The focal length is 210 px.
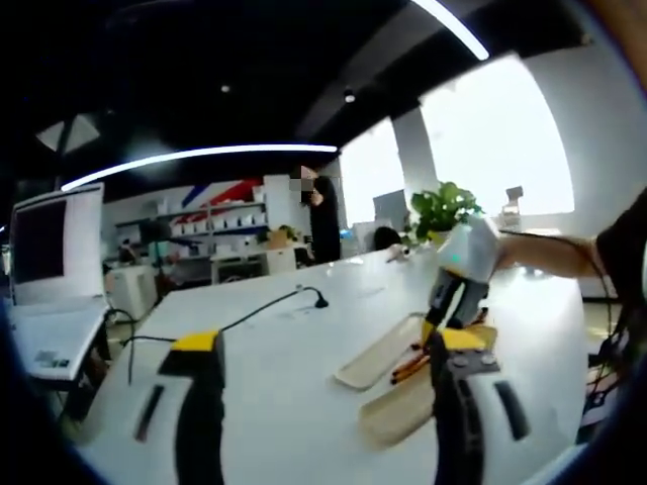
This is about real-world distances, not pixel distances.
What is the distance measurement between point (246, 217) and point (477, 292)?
491.5cm

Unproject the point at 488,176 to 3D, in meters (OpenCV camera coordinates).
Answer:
(1.774, -0.697, 1.783)

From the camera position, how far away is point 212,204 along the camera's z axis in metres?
4.378

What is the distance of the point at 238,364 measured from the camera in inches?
11.13

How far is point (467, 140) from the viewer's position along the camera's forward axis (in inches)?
74.87

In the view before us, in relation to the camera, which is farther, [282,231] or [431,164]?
[282,231]

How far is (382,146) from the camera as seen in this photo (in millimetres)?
3215

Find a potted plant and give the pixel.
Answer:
[442, 210]

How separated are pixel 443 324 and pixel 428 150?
2.695 meters

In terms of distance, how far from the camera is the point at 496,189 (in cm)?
172.4

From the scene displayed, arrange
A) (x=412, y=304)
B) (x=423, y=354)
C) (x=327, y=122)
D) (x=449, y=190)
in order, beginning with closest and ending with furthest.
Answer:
(x=423, y=354)
(x=412, y=304)
(x=449, y=190)
(x=327, y=122)

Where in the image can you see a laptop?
(56, 253)

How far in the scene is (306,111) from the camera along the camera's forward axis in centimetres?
277.3

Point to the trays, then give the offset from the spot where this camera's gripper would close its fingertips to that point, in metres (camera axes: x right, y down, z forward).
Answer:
(376, 356), offset (0.075, 0.130, 0.159)

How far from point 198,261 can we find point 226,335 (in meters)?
4.759

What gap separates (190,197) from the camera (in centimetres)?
420.2

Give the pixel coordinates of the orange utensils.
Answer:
(409, 366)

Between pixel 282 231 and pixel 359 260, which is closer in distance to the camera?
pixel 359 260

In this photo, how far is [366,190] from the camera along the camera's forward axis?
3.753 metres

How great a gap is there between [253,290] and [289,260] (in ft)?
6.948

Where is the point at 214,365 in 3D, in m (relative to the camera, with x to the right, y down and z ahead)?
(-0.052, 0.057, 0.072)
